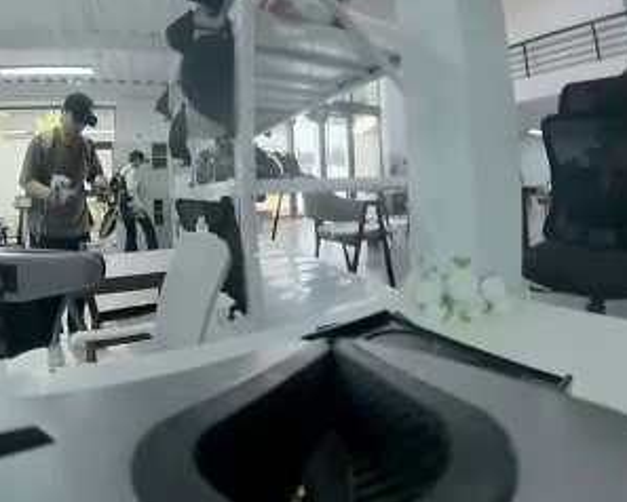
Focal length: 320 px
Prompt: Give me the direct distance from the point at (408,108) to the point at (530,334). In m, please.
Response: Between the point at (408,108) and the point at (530,334), the distance is 0.615 metres.

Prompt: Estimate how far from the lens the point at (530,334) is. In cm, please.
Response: From the lens, the point at (530,334) is about 47.2 centimetres away.

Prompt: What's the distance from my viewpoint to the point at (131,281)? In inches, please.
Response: From where the picture was taken, the point at (131,281) is about 54.9 inches away.

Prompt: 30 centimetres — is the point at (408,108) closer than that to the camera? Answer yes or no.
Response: no

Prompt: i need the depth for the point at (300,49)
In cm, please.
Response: The z-distance from the camera to the point at (300,49) is 83.8 centimetres.

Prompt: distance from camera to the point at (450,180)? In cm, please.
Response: Relative to the camera, the point at (450,180) sits at a depth of 70.0 centimetres.

